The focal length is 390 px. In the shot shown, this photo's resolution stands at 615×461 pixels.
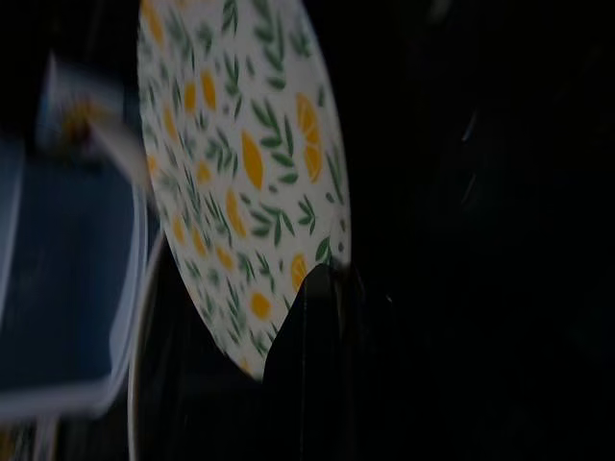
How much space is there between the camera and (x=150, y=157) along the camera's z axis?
8.54 inches

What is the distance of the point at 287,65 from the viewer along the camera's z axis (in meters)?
0.12

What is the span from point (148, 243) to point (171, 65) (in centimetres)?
12.9

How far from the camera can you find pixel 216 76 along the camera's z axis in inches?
6.13

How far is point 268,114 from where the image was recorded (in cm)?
13.2

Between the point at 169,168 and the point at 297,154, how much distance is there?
10.9 centimetres

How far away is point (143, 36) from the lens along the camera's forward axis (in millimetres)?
195

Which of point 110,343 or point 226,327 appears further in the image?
point 110,343

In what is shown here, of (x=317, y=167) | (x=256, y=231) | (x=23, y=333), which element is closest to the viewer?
(x=317, y=167)

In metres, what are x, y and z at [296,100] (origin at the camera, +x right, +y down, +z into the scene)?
(-0.004, -0.039, 0.118)

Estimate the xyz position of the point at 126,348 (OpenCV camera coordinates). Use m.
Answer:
(-0.134, 0.086, 0.284)

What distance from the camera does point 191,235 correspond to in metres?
0.20

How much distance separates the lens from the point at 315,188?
0.387ft

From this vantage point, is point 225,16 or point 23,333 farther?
point 23,333

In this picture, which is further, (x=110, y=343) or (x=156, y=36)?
(x=110, y=343)

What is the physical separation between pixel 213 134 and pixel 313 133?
69 millimetres

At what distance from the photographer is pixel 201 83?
16.6cm

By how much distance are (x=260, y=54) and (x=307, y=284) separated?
79 mm

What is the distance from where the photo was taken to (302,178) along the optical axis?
4.88 inches

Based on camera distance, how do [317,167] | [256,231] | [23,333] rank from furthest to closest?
[23,333] > [256,231] > [317,167]

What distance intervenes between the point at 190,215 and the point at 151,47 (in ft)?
0.28

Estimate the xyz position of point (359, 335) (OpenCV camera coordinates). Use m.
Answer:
(0.009, 0.020, 0.075)

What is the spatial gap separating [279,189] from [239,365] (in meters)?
0.09
